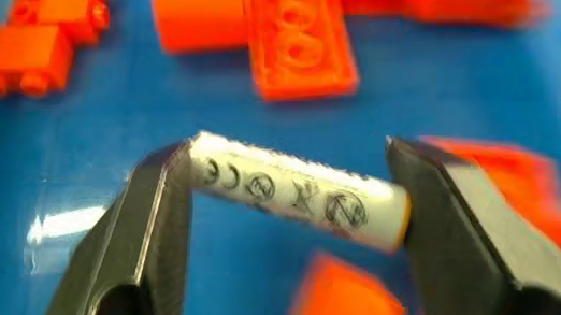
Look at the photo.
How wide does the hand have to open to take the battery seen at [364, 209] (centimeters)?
Roughly 1.3 centimeters.
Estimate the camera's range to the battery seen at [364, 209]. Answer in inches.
Somewhere near 3.5 inches.
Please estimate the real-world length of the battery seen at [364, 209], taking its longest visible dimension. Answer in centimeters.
It's about 4.9 centimeters long.
